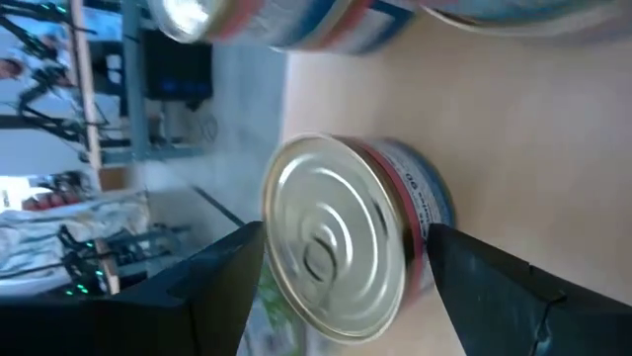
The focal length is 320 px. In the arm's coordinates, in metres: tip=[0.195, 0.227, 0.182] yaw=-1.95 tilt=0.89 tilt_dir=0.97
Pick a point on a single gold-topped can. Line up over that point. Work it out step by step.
Single gold-topped can: pixel (336, 237)
Spot straight below the gripper: (363, 231)
Gap right in the image ≈ -0.014 m
Gap up in the image ≈ -0.006 m
Image right, in the arm's axes = (cos(yaw), sin(yaw)) = (cos(-1.95), sin(-1.95)) = (-0.370, -0.929)
Image up, in the arm's axes = (-sin(yaw), cos(yaw)) = (0.929, -0.370)
Move = gap right · image right + gap up · image up = -0.014 · (-0.370, -0.929) + (-0.006) · (0.929, -0.370) = (0.000, 0.015) m
Goal = tip + move = (0.195, 0.227) + (0.000, 0.015) = (0.195, 0.242) m
Length of the move = √(0.000² + 0.015²) = 0.015 m
Lined up before the move (within 0.02 m)? 0.015 < 0.02, so yes
